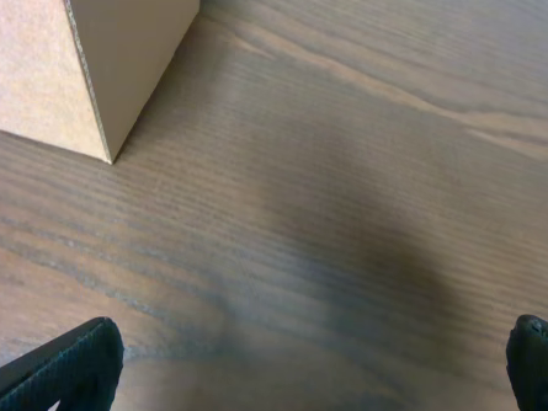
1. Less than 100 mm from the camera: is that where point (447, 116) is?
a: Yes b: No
b
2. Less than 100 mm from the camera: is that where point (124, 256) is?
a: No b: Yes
a
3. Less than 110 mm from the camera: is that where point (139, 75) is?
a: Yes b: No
b
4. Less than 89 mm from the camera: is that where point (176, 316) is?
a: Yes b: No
b
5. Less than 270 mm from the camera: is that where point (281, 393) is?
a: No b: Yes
b
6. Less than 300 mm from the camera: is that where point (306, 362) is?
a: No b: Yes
b
